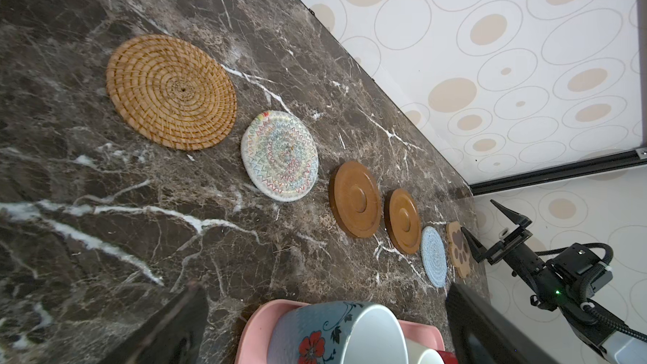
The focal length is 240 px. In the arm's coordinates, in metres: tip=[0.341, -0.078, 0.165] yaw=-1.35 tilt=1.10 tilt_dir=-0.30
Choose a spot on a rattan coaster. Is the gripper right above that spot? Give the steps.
Rattan coaster: at (169, 89)
Where the gripper would land: (188, 291)
Error right in the image ≈ -0.051 m
Error up in the image ≈ 0.156 m
Image right, in the arm's axes = (cos(yaw), sin(yaw)) = (cos(-1.35), sin(-1.35)) = (0.219, -0.976)
Image up, in the arm's axes = (-sin(yaw), cos(yaw)) = (0.976, 0.219)
Move = error right * image right + error up * image up = -0.051 * (0.219, -0.976) + 0.156 * (0.976, 0.219) = (0.141, 0.084) m
New position = tip + move = (0.341, -0.078) + (0.141, 0.084) = (0.482, 0.006) m
Length of the move = sqrt(0.141^2 + 0.084^2) = 0.164 m
Lined up (within 0.02 m)? 0.164 >= 0.02, so no
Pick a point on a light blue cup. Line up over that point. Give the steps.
Light blue cup: at (341, 339)
Where the gripper would land: (188, 291)
Error right in the image ≈ 0.068 m
Error up in the image ≈ -0.027 m
Image right, in the arm's axes = (cos(yaw), sin(yaw)) = (cos(-1.35), sin(-1.35)) = (0.219, -0.976)
Image up, in the arm's axes = (-sin(yaw), cos(yaw)) = (0.976, 0.219)
Move = error right * image right + error up * image up = 0.068 * (0.219, -0.976) + (-0.027) * (0.976, 0.219) = (-0.011, -0.072) m
New position = tip + move = (0.341, -0.078) + (-0.011, -0.072) = (0.330, -0.150) m
Length of the move = sqrt((-0.011)^2 + (-0.072)^2) = 0.073 m
Already lined up (within 0.02 m)? 0.073 >= 0.02, so no
